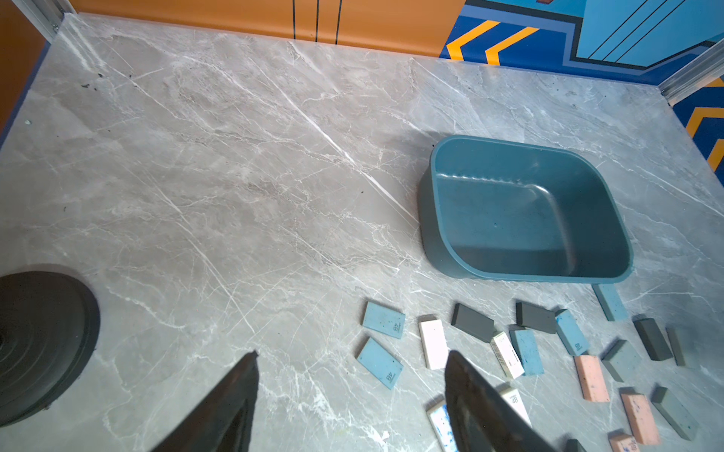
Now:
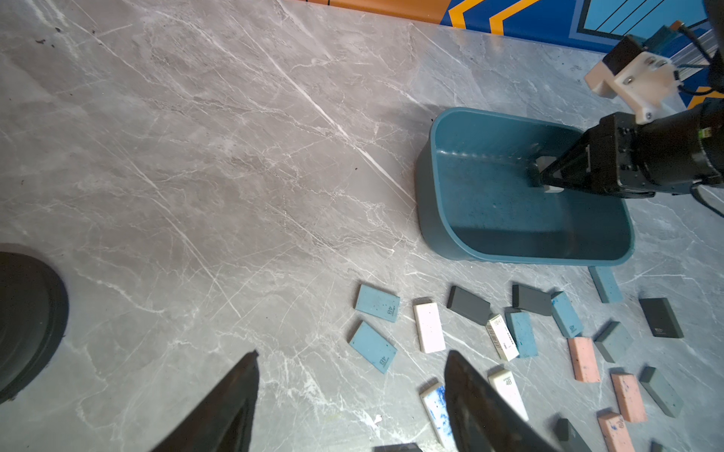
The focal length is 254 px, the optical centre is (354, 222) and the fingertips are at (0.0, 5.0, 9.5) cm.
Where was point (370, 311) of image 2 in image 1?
[377, 328]
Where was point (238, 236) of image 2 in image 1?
[253, 256]
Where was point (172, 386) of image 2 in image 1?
[191, 399]
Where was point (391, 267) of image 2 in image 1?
[397, 286]
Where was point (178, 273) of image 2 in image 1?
[198, 291]
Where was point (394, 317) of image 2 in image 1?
[400, 333]
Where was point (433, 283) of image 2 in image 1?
[437, 301]
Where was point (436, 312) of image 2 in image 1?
[441, 329]
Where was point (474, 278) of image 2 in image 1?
[478, 296]
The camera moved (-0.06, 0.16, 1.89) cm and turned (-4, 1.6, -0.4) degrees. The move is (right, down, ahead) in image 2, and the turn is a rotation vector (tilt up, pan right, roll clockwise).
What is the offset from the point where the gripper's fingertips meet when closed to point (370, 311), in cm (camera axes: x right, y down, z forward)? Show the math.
Match in image 1: (377, 328)
Lens distortion: small
With the camera's turn undone = (377, 328) rotated by (4, -1.6, 0.4) degrees = (369, 308)
Parallax in y = 308 − 311 = -3 px, too small to triangulate
Estimated depth ≈ 25.4 cm
Right of the camera ≈ 1.7 cm
Down from the camera ≈ 8.4 cm
From the fingertips = (right, down, depth) − fingertips = (1.7, 8.4, 25.4) − (0.0, 5.0, 9.5) = (1.7, 3.4, 15.9) cm
Would the fingertips close on that exact spot? no
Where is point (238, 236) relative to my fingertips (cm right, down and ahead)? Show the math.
Match in image 1: (253, 256)
Lens distortion: small
With the camera's turn undone = (253, 256) rotated by (4, -1.6, 0.4) degrees = (245, 238)
Parallax in x = 245 − 238 = 7 px, too small to triangulate
Estimated depth ≈ 25.9 cm
Right of the camera = (x − centre x) × depth / focal length = (238 − 354) × 25.9 / 254 = -11.8 cm
Down from the camera = (y − centre y) × depth / focal length = (236 − 222) × 25.9 / 254 = 1.4 cm
From the fingertips = (right, down, depth) − fingertips = (-11.8, 1.4, 25.9) − (0.0, 5.0, 9.5) = (-11.8, -3.6, 16.4) cm
Would the fingertips close on that exact spot? no
